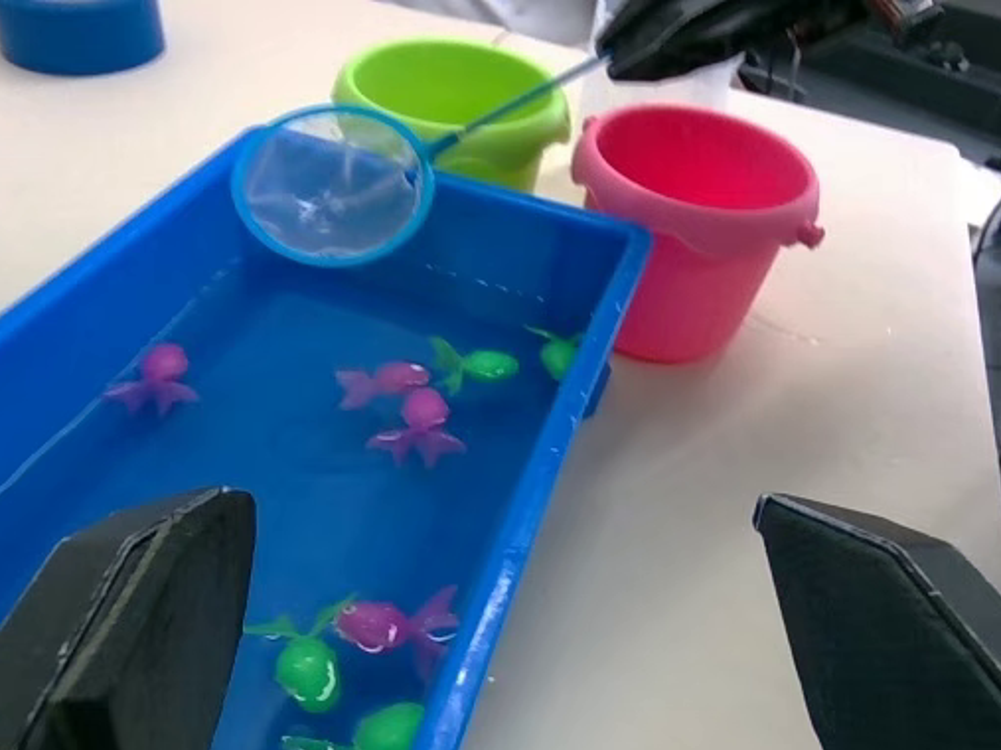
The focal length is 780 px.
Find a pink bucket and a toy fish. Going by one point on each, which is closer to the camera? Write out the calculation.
Pink bucket: pixel (727, 192), depth ≈ 41.3 cm
Toy fish: pixel (164, 364), depth ≈ 32.2 cm
Compare the depths: 32.2 < 41.3
Closer: toy fish
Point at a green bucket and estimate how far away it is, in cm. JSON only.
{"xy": [437, 83], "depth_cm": 42.5}
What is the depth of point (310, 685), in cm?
23.8
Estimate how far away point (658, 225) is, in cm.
34.0
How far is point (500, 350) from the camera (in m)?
0.373
